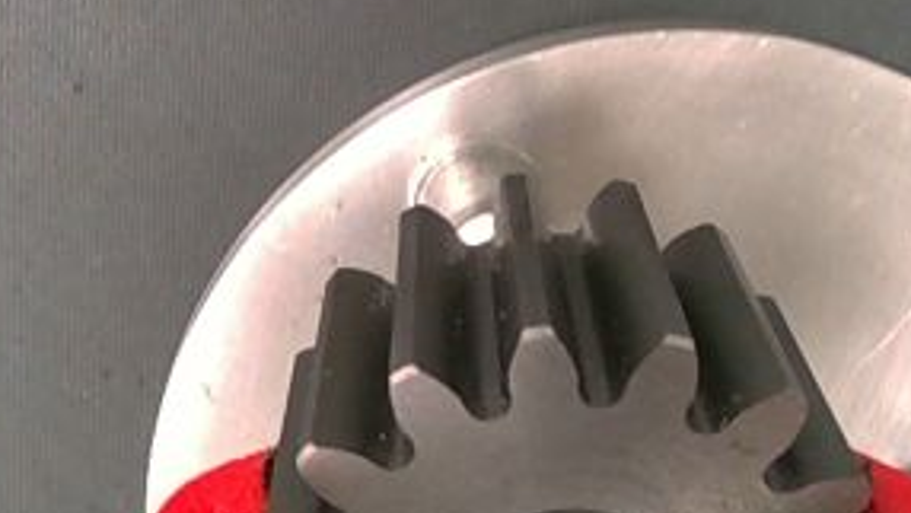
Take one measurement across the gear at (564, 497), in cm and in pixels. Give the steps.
True span ≈ 3.9 cm
Endpoints: (272, 497), (864, 497)
Span in the image = 864 - 272 = 592 px
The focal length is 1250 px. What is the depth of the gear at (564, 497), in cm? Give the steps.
Depth = focal length · true span / span in the image = 1250 · 3.9 / 592 = 8.2 cm
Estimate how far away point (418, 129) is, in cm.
15.6
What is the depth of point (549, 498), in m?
0.08
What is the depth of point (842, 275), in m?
0.17
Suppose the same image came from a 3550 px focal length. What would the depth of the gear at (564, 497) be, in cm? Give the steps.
Depth = focal length · true span / span in the image = 3550 · 3.9 / 592 = 23.4 cm
